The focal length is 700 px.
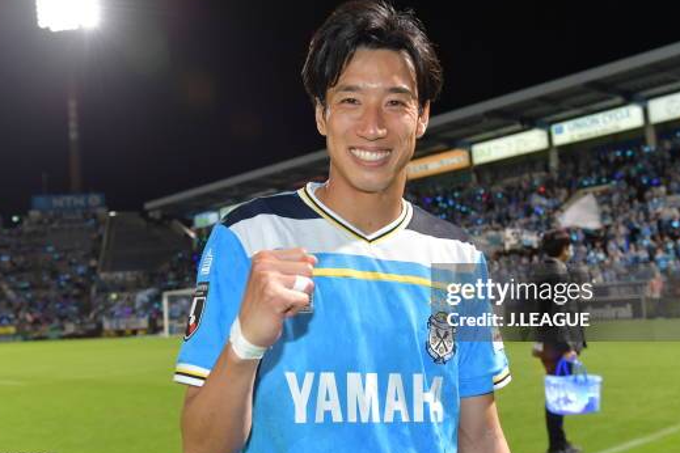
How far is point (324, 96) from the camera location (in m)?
2.18

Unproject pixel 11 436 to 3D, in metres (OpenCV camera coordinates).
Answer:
(-4.57, 2.92, 9.90)

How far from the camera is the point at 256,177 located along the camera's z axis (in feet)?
151

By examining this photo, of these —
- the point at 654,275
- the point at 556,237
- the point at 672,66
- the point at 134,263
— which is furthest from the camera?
the point at 134,263

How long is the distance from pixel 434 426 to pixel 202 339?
703mm

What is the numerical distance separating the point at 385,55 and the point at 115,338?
43.5 metres

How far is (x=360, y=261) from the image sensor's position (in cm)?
207

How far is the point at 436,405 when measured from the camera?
2.04 metres

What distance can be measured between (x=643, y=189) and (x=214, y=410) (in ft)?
98.5

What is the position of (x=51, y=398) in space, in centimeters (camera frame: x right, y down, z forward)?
(-562, 336, 1385)

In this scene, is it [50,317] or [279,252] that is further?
[50,317]

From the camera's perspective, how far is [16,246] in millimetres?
64818

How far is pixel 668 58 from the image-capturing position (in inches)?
1011

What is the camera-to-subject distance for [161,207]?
201 feet

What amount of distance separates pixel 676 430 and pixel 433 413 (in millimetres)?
6905

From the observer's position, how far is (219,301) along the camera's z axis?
6.34 feet

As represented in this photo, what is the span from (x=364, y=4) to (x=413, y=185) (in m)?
41.7

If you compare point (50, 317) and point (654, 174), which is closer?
point (654, 174)

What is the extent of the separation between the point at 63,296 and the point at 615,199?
4623 centimetres

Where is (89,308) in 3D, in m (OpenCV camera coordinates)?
(-20.16, 6.59, 57.02)

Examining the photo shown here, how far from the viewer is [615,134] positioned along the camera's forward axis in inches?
1341

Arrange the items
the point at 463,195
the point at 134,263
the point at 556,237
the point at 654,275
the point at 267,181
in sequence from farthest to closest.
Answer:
the point at 134,263, the point at 267,181, the point at 463,195, the point at 654,275, the point at 556,237

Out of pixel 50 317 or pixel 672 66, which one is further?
pixel 50 317
